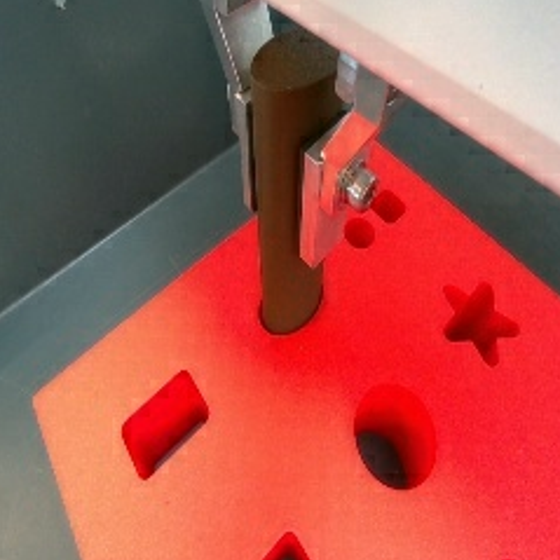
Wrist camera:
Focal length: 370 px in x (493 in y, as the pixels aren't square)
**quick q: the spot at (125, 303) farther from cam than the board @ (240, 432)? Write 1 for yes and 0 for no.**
1

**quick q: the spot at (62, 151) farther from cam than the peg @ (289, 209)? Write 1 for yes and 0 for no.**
1

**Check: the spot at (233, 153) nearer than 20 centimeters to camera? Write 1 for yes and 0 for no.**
0

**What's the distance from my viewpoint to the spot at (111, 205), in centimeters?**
26.7 centimeters.

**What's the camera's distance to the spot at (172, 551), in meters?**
0.138 meters.

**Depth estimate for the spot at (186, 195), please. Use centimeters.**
29.3 centimeters.

